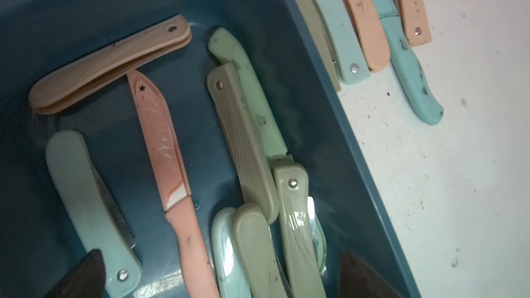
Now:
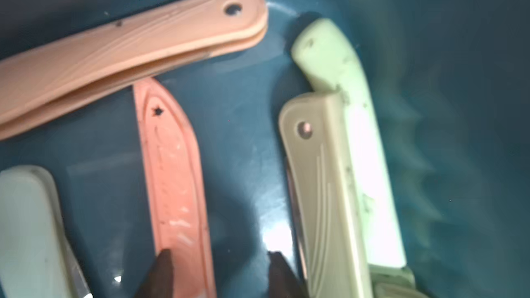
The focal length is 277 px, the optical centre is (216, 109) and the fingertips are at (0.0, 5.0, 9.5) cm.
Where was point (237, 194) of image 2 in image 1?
[190, 130]
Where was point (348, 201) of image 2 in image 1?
[244, 115]
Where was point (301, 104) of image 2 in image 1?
[215, 71]
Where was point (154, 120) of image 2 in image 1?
[141, 93]
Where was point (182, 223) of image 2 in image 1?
[165, 147]
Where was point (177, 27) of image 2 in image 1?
[145, 41]
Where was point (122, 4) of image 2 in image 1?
[113, 35]
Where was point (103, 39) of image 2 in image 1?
[107, 52]
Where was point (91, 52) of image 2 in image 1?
[102, 59]
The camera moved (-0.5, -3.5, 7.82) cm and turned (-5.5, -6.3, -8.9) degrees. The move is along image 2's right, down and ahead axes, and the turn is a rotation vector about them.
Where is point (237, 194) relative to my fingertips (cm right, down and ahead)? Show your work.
Same point in image 1: (190, 130)
Lens distortion: small
Corrected for the turn = (190, 130) rotated by (5.5, 6.3, 8.9) degrees = (220, 102)
Parallax in y = 102 - 194 = -92 px
Pixels from centre = 102 - 109 = -7 px
Depth = (focal length · move down - pixels from centre · move ahead) / parallax = (277 · (-3.5) - (-7) · 7.82) / (-92) = (-969.5 - (-54.74)) / (-92) = -914.76 / (-92) = 9.9 cm
Right of the camera ≈ 0.7 cm
Down from the camera ≈ 2.9 cm
Offset = (right, down, depth) - fingertips = (0.7, 2.9, 9.9) - (0.0, 5.0, 9.5) = (0.7, -2.1, 0.4) cm
Would the fingertips close on that exact spot? maybe
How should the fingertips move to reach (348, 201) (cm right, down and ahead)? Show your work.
Same point in image 1: (244, 115)
Lens distortion: small
Corrected for the turn = (244, 115) rotated by (5.5, 6.3, 8.9) degrees = (276, 95)
Parallax in y = 95 - 201 = -106 px
Pixels from centre = 95 - 109 = -14 px
Depth = (focal length · move down - pixels from centre · move ahead) / parallax = (277 · (-3.5) - (-14) · 7.82) / (-106) = (-969.5 - (-109.48)) / (-106) = -860.02 / (-106) = 8.1 cm
Right of the camera ≈ 3.8 cm
Down from the camera ≈ 2.5 cm
Offset = (right, down, depth) - fingertips = (3.8, 2.5, 8.1) - (0.0, 5.0, 9.5) = (3.8, -2.5, -1.4) cm
Would the fingertips close on that exact spot? no
